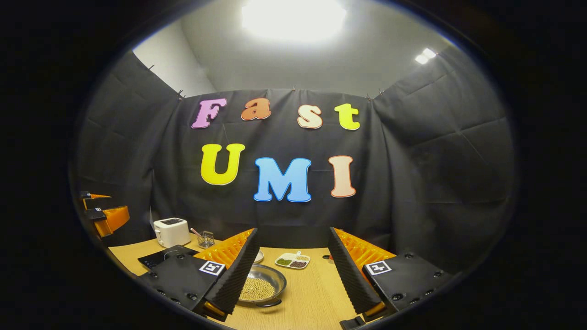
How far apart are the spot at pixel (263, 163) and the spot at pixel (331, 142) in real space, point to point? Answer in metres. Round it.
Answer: 0.49
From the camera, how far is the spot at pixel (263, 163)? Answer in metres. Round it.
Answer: 0.93
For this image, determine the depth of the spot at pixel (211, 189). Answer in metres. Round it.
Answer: 0.87
